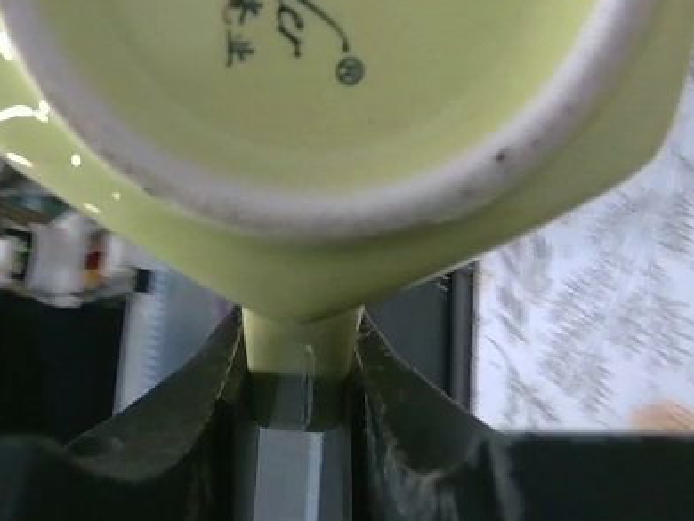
In the depth comparison of pixel x=604, y=415 and pixel x=362, y=73, the closer one is pixel x=362, y=73.
Of the pair pixel x=374, y=381 and pixel x=246, y=189, the one farther out is pixel x=374, y=381.
The actual distance between pixel x=486, y=25 and pixel x=604, y=415 is close to 0.303 m.
The z-distance from the camera to pixel x=433, y=38 is 0.075 m.
